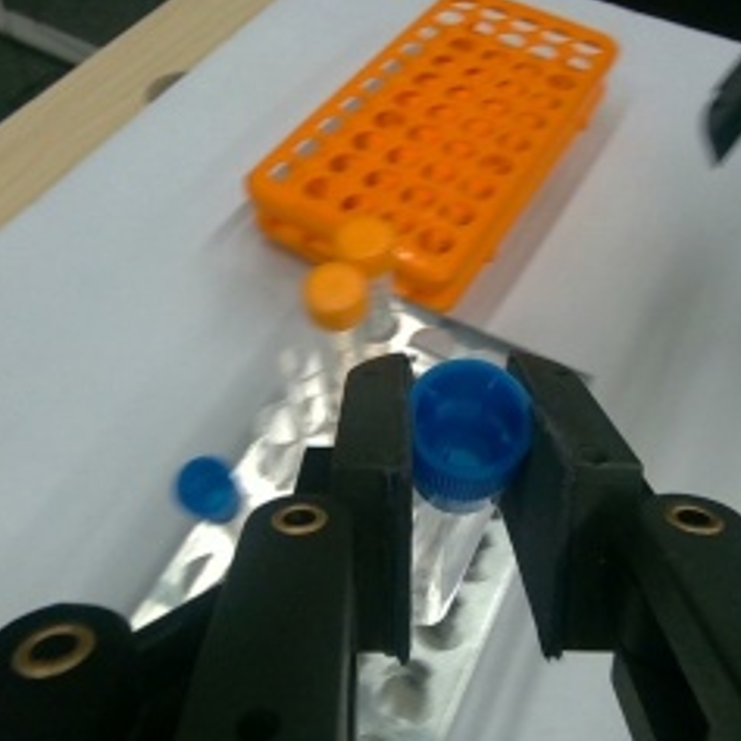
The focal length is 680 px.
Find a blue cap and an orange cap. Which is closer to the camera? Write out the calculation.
Blue cap: pixel (470, 401), depth ≈ 10.1 cm
Orange cap: pixel (336, 279), depth ≈ 21.6 cm
Depths: 10.1 < 21.6
Closer: blue cap
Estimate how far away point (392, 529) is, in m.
0.077
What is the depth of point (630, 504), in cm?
7.6
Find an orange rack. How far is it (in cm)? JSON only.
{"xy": [429, 151], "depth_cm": 37.0}
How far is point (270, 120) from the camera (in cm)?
45.1
